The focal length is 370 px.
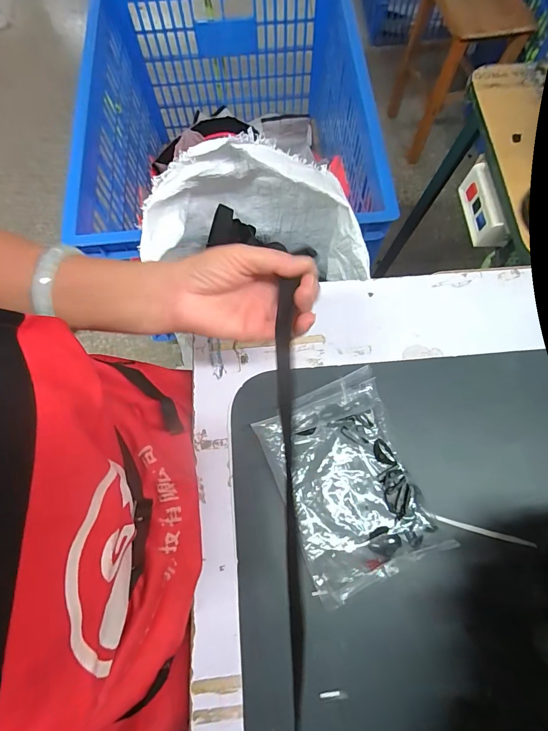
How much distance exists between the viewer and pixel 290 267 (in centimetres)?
29.0

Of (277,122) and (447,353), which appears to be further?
(277,122)

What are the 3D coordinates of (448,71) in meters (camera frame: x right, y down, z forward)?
(0.526, -0.889, 1.125)

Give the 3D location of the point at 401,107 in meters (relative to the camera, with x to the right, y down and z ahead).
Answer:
(0.493, -0.994, 1.436)

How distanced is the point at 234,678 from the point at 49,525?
0.262 meters

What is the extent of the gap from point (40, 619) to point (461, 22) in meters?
1.599

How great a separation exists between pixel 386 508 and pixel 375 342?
181 millimetres

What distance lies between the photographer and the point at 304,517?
37.0 cm

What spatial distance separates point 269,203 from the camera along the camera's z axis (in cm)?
64.7

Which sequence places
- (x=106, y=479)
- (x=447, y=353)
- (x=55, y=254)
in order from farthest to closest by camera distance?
(x=447, y=353) > (x=55, y=254) > (x=106, y=479)

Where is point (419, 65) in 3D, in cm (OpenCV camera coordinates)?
(50.6, -104.0, 129.4)

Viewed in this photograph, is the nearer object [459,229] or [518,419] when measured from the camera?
[518,419]

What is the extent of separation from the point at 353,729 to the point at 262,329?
1.137ft

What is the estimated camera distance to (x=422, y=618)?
0.344 metres

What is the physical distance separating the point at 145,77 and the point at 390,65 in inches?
38.78

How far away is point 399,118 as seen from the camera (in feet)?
4.872

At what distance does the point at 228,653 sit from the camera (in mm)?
337

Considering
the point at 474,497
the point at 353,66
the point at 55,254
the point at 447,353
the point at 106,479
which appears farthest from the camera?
the point at 353,66

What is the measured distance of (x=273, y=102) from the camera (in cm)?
121.9

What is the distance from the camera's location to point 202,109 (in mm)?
1201

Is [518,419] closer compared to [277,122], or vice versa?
[518,419]

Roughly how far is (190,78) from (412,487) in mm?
1306

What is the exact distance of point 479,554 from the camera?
36.0 centimetres
